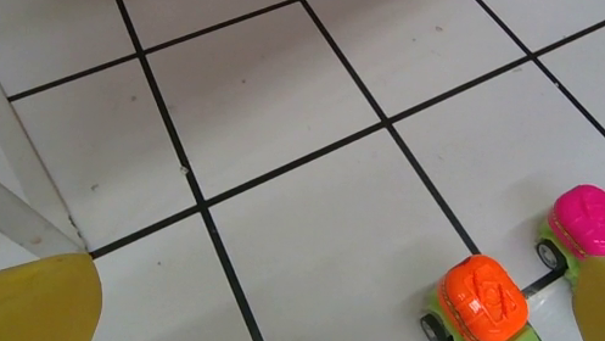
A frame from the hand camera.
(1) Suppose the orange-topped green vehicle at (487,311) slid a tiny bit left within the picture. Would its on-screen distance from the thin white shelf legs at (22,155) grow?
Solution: no
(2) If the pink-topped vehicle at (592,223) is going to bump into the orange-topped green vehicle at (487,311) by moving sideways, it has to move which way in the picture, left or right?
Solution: left
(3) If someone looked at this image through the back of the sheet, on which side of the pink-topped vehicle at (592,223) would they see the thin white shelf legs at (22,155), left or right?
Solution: right
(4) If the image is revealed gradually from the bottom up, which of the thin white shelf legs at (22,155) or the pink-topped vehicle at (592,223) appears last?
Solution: the thin white shelf legs
